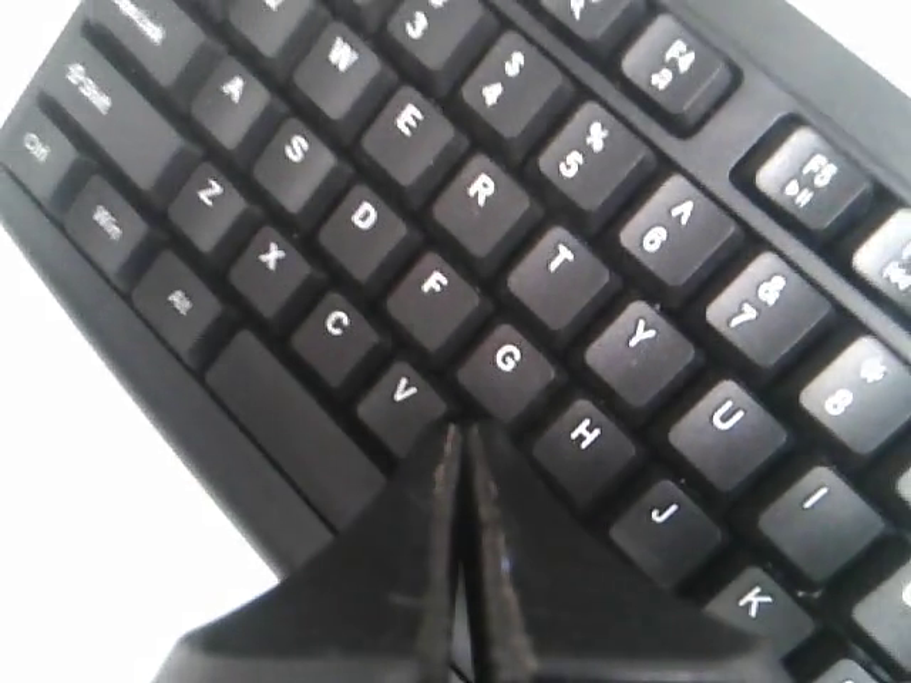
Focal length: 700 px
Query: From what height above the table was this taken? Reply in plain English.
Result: It's 14.1 cm up.
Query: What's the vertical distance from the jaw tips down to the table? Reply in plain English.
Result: The drop is 2.7 cm.
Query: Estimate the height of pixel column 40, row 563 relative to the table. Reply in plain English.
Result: Its height is 0.0 cm.
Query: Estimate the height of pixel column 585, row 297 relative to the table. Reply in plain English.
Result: Its height is 1.5 cm.
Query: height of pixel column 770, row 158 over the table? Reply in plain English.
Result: Its height is 1.5 cm.
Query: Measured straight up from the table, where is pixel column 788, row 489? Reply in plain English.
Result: Its height is 1.6 cm.
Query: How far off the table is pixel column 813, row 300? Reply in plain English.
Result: It's 1.6 cm up.
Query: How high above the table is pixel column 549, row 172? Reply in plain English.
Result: Its height is 1.5 cm.
